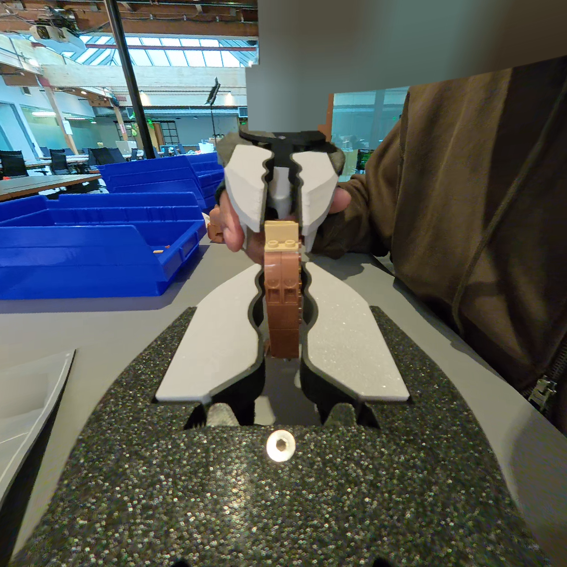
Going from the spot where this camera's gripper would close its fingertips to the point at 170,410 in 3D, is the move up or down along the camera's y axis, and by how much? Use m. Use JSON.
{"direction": "down", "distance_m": 0.041}

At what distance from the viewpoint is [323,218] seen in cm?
13.3

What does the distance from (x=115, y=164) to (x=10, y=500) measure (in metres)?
0.714

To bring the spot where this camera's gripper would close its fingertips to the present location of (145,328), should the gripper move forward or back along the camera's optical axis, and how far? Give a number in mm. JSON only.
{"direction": "forward", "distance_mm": 124}

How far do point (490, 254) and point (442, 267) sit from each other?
1.90 inches

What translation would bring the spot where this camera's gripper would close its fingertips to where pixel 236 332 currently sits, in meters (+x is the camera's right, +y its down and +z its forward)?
(-0.015, 0.026, -0.061)

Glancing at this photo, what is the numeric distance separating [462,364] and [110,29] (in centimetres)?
689.0

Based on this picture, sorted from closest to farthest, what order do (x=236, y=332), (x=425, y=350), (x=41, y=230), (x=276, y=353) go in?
1. (x=236, y=332)
2. (x=276, y=353)
3. (x=425, y=350)
4. (x=41, y=230)

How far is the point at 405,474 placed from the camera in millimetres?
46

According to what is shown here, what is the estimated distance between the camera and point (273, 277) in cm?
11.1

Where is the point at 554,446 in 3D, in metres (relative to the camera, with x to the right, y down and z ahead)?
(0.181, 0.109, 0.159)

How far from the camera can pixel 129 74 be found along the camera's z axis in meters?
1.141

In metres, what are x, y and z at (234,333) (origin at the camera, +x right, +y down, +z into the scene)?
(-0.017, 0.017, 0.082)

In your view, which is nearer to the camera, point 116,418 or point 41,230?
point 116,418

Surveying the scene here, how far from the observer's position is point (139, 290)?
316 millimetres

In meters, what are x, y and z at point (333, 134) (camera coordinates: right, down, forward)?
(0.978, -2.904, 4.646)

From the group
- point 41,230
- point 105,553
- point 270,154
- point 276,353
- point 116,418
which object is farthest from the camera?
point 41,230

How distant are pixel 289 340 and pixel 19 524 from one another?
17.9 cm

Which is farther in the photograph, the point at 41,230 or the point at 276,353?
the point at 41,230

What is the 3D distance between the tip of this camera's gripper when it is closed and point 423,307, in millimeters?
234

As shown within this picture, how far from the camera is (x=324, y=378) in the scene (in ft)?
0.223

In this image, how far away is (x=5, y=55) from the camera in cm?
465.3

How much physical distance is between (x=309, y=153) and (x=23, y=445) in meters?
0.269

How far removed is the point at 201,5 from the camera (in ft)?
13.543

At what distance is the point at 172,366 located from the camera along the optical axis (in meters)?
0.071

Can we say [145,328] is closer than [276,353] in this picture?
No

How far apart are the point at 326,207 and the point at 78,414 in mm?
236
